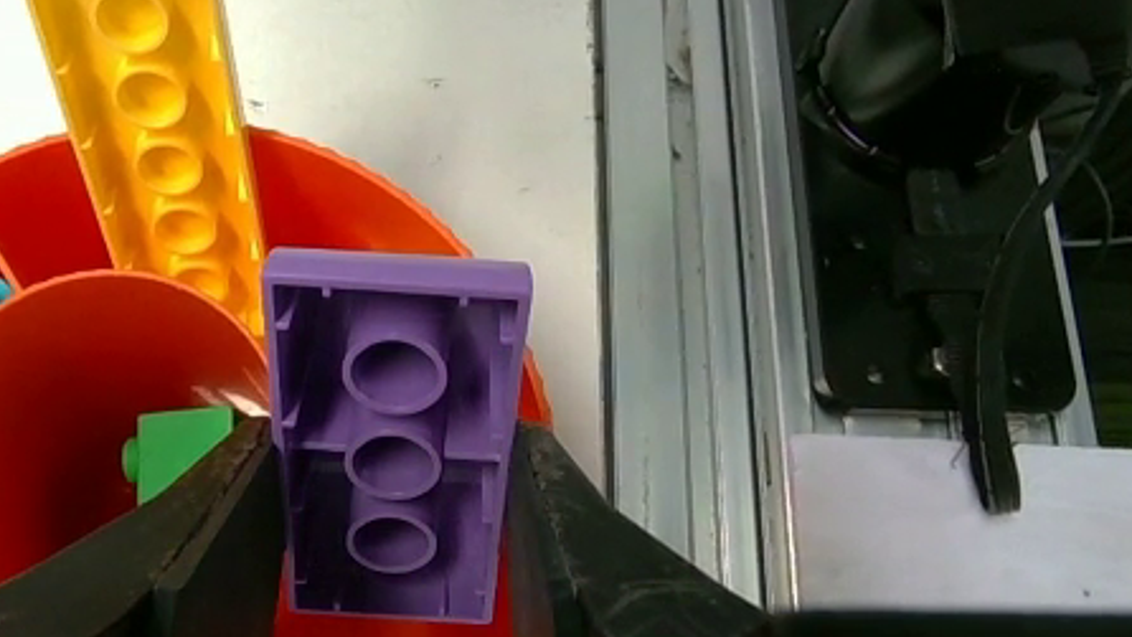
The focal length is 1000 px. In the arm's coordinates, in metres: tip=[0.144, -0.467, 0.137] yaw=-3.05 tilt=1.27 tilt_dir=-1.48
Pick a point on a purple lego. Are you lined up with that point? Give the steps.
Purple lego: pixel (397, 351)
Where the gripper would land if lowered vertically: (396, 441)
Gap right in the image ≈ 0.001 m
Gap up in the image ≈ 0.005 m
Image right, in the arm's axes = (cos(yaw), sin(yaw)) = (cos(-3.05), sin(-3.05)) = (-0.996, -0.091)
Image up, in the arm's axes = (-sin(yaw), cos(yaw)) = (0.091, -0.996)
Move = gap right × image right + gap up × image up = 0.001 × (-0.996, -0.091) + 0.005 × (0.091, -0.996) = (-0.001, -0.005) m
Target = tip + move = (0.144, -0.467) + (-0.001, -0.005) = (0.143, -0.472) m
Distance to move = √((-0.001)² + (-0.005)²) = 0.005 m
Lined up (within 0.02 m)? 0.005 < 0.02, so yes
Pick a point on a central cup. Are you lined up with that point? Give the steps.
Central cup: pixel (8, 470)
Where the gripper would land if lowered vertically: (396, 441)
Gap right in the image ≈ -0.068 m
Gap up in the image ≈ 0.001 m
Image right, in the arm's axes = (cos(yaw), sin(yaw)) = (cos(-3.05), sin(-3.05)) = (-0.996, -0.091)
Image up, in the arm's axes = (-sin(yaw), cos(yaw)) = (0.091, -0.996)
Move = gap right × image right + gap up × image up = -0.068 × (-0.996, -0.091) + 0.001 × (0.091, -0.996) = (0.068, 0.005) m
Target = tip + move = (0.144, -0.467) + (0.068, 0.005) = (0.212, -0.462) m
Distance to move = √(0.068² + 0.005²) = 0.068 m
Lined up (within 0.02 m)? 0.068 ≥ 0.02, so no
